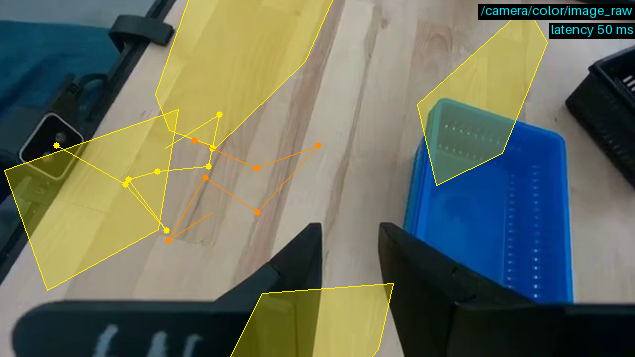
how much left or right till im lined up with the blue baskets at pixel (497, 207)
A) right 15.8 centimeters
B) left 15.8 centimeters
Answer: A
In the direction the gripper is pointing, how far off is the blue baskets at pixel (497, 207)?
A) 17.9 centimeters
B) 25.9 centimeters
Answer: A
